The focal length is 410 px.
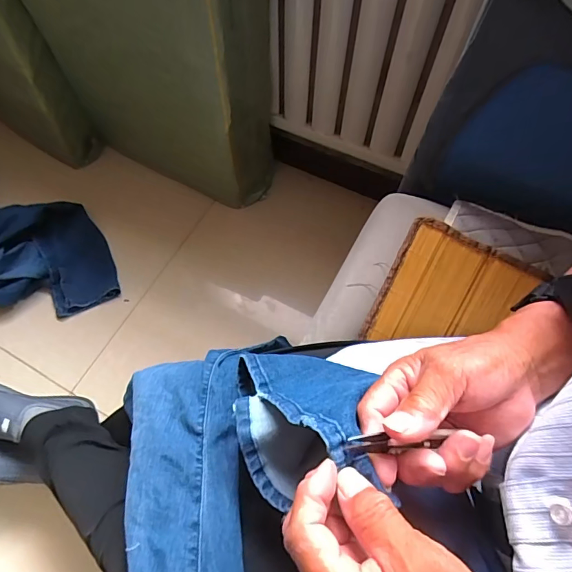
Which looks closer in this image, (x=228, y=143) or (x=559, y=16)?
(x=559, y=16)

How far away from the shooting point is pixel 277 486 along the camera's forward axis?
383 mm

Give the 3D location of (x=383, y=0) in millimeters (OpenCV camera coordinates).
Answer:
(168, -504, 725)

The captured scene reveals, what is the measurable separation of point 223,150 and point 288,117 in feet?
0.665

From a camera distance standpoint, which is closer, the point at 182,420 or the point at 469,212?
the point at 182,420

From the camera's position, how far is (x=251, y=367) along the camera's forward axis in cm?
43.1

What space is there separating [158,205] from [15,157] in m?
0.531

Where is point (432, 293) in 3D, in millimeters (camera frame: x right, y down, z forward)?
(192, 9, 556)

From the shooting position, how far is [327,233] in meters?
1.039

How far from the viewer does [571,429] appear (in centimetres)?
25.3

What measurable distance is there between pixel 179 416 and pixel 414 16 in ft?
2.418

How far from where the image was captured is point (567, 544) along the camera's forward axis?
248mm

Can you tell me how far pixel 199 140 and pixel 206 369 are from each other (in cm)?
67.3

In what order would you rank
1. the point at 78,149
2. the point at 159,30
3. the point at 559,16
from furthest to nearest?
the point at 78,149
the point at 159,30
the point at 559,16

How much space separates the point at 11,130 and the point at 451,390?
1522 millimetres

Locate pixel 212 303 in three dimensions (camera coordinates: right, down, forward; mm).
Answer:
(-192, 43, 1055)

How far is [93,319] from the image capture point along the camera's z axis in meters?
0.988

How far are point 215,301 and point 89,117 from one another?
1.908 ft

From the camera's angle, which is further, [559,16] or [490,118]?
[490,118]

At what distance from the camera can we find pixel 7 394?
72.4cm

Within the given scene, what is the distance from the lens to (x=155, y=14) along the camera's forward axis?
697 millimetres

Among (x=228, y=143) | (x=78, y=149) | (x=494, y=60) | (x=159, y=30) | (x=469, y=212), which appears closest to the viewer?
(x=494, y=60)

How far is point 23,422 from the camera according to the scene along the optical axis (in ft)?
2.262
